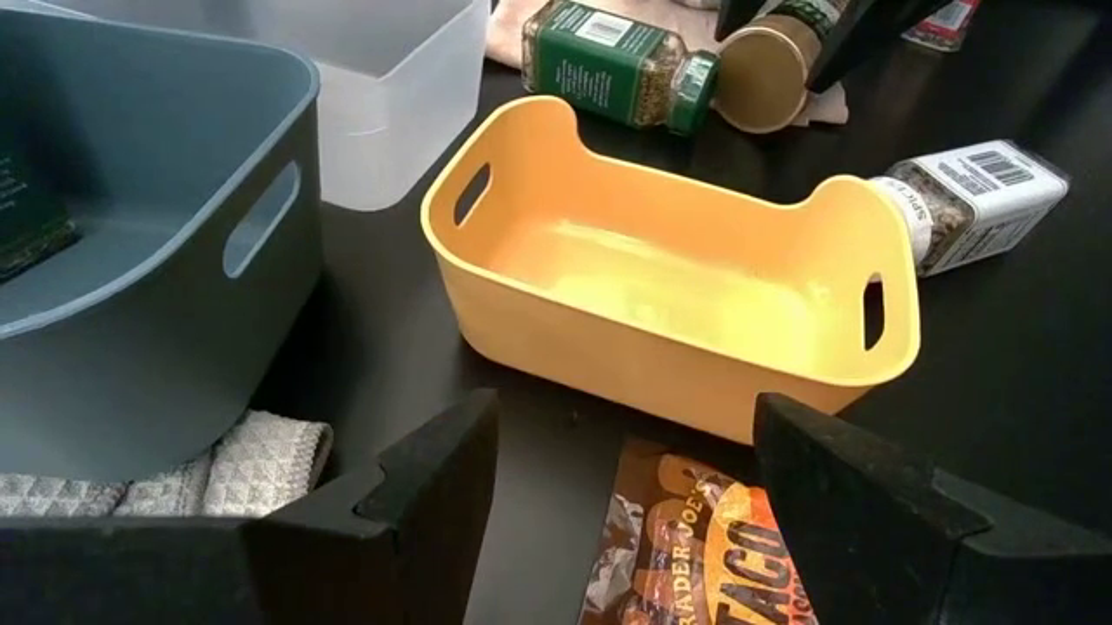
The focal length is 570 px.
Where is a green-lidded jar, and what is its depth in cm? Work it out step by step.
Position in the image: (608, 61)
Edges: (523, 39), (709, 96)
Size in pixels = √((709 - 523)² + (96 - 39)²) = 195 px
True size ≈ 10.7 cm
Distance from the camera = focal length × true size / size in pixels = 570 × 10.7 / 195 = 31.3 cm
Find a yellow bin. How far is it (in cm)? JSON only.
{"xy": [657, 289], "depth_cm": 24.2}
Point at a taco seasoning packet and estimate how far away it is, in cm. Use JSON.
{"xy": [692, 563], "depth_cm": 16.7}
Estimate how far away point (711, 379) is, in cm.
16.2
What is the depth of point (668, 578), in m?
0.164
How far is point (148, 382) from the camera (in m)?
0.132
